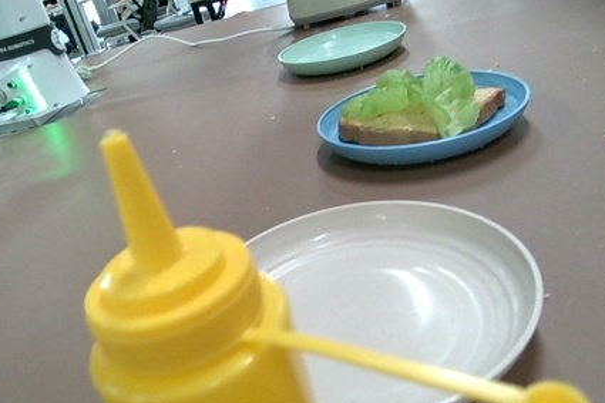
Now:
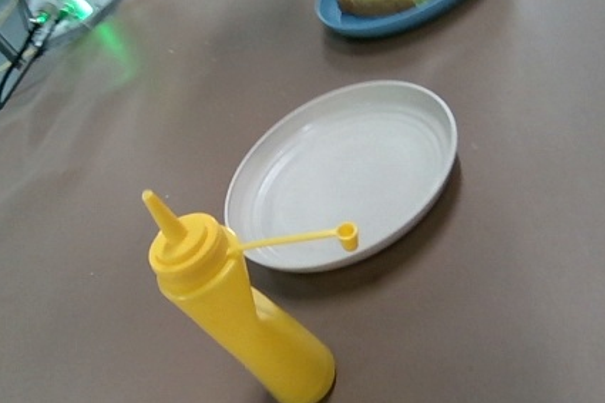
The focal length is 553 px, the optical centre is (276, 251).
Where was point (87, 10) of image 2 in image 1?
[41, 106]
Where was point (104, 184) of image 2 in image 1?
[4, 277]
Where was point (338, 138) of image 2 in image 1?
[347, 263]
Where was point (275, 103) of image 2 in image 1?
[255, 216]
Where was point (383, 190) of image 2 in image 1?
[422, 335]
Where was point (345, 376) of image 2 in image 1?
out of view
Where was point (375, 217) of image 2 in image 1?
[415, 372]
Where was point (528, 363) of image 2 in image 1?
out of view
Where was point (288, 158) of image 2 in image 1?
[274, 277]
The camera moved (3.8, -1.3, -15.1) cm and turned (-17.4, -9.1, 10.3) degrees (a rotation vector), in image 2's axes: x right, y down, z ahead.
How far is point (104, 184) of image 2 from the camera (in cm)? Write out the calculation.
Same point in image 1: (4, 277)
Lens distortion: small
With the camera's turn undone = (4, 277) rotated by (17.4, 9.1, -10.3) degrees = (96, 150)
Shift in y = 150 − 184 = -34 px
Pixels from centre = 150 − 251 = -101 px
Depth = (focal length × move down − pixels from centre × move ahead) ÷ shift = (553 × (-1.3) − (-101) × (-15.1)) ÷ (-34) = (-718.9 − 1525.1) ÷ (-34) = -2244 ÷ (-34) = 66.0 cm
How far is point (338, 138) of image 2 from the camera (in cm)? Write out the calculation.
Same point in image 1: (347, 263)
Lens distortion: small
With the camera's turn undone = (347, 263) rotated by (17.4, 9.1, -10.3) degrees = (430, 66)
Shift in x = 430 − 338 = 92 px
Pixels from centre = 430 − 276 = 154 px
Depth = (focal length × move right − pixels from centre × move ahead) ÷ shift = (553 × 3.8 − 154 × (-15.1)) ÷ 92 = (2101.4 − (-2325.4)) ÷ 92 = 4426.8 ÷ 92 = 48.1 cm
